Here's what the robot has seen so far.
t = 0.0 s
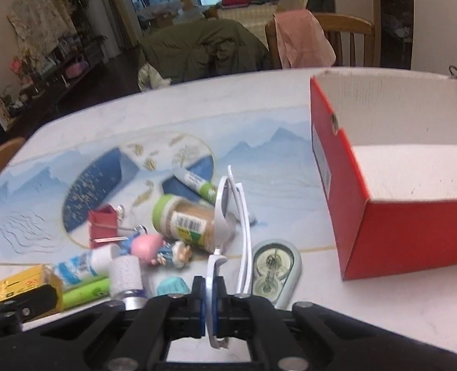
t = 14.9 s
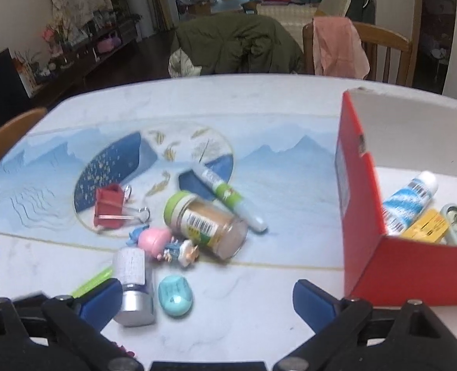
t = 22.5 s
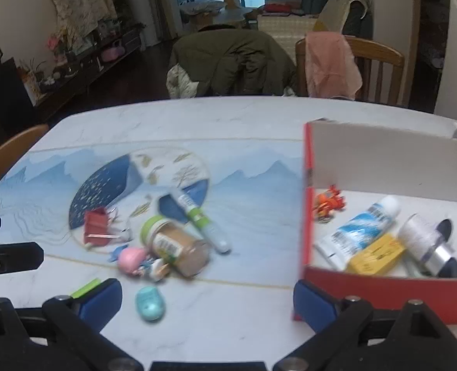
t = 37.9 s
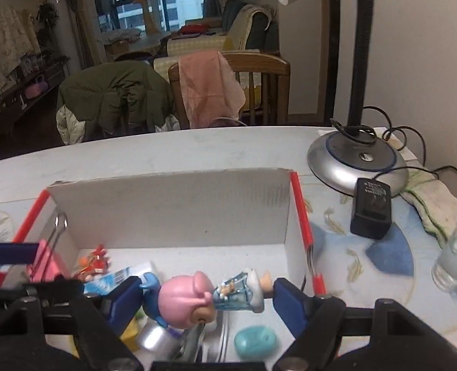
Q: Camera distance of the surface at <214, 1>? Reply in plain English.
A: The depth is 394.7 cm.
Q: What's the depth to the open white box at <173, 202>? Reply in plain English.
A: Somewhere near 30.5 cm.
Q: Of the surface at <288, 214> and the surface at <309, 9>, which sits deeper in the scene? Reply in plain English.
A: It would be the surface at <309, 9>.
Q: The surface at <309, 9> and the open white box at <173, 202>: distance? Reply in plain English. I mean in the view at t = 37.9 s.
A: Estimated: 189.2 cm.
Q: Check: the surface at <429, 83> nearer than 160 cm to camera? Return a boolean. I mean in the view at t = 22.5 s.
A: false
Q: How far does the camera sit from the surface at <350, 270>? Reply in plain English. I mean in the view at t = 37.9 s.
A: The depth is 30.4 cm.
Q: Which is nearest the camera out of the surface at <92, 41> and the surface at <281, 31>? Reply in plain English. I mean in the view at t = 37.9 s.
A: The surface at <281, 31> is in front.
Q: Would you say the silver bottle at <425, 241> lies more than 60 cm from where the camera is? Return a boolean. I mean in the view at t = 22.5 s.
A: false
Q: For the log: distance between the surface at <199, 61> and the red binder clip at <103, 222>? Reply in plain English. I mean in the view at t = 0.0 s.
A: Straight line: 109.5 cm.
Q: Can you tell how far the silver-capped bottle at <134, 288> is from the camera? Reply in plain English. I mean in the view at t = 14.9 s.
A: 23.0 cm, roughly.
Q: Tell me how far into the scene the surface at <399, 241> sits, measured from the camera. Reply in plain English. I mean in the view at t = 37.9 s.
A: Its depth is about 33.1 cm.
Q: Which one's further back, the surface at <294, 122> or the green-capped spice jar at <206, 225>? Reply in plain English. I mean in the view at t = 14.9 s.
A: The surface at <294, 122>.
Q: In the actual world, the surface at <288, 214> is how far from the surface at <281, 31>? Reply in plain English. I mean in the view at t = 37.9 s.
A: Roughly 181.1 cm in a straight line.
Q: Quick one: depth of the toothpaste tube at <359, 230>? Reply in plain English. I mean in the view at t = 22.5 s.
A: About 31.8 cm from the camera.
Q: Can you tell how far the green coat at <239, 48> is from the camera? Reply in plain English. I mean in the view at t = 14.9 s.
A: Looks like 117.3 cm.
